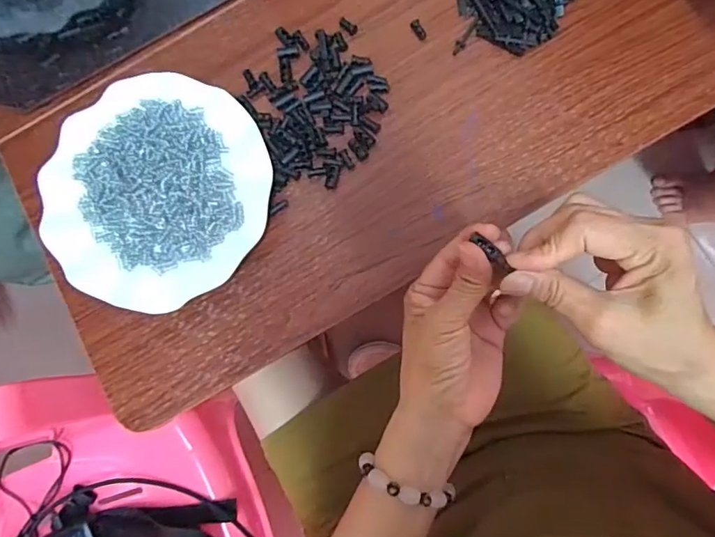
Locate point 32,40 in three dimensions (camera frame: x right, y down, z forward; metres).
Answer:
(-0.242, -0.170, 0.367)

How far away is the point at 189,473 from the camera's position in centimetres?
59.3

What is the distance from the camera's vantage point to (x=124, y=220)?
0.397 meters

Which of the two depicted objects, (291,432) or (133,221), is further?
(291,432)

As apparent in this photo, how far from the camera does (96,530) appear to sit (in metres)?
0.585

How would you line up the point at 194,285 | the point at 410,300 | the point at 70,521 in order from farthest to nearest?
the point at 70,521 > the point at 194,285 > the point at 410,300

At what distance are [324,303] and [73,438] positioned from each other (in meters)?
0.416

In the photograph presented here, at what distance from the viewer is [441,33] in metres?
0.400

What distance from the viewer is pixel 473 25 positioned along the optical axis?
15.66 inches

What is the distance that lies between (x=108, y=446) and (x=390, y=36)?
0.561 meters

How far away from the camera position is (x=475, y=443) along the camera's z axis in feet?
1.419

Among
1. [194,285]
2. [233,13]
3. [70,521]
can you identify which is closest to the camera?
[194,285]

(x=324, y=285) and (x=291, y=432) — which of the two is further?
(x=291, y=432)

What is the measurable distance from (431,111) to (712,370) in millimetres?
261

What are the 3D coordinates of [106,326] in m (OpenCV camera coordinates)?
(-0.203, 0.047, 0.403)

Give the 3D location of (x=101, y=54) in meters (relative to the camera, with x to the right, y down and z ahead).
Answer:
(-0.216, -0.180, 0.415)

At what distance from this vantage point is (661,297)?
245 millimetres

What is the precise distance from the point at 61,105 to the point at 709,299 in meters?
1.020

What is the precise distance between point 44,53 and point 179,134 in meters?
0.118

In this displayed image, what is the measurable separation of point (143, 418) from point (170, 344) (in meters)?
0.058

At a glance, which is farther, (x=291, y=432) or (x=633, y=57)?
(x=291, y=432)

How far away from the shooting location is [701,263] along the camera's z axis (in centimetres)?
87.3

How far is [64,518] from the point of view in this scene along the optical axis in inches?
23.30
